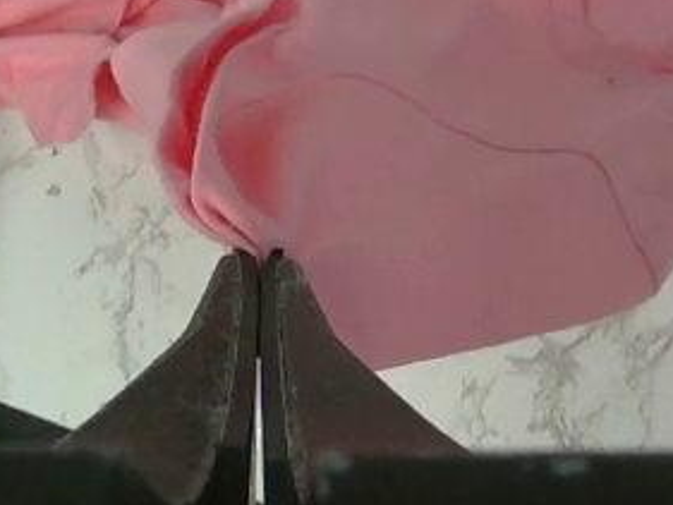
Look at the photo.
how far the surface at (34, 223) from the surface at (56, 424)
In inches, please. 5.0in.
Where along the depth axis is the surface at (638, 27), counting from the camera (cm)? 42.1cm.
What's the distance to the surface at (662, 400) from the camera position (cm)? 45.7cm.
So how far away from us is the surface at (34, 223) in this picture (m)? 0.590m.
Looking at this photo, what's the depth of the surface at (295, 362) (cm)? 10.0cm.
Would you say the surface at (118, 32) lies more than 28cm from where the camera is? Yes.
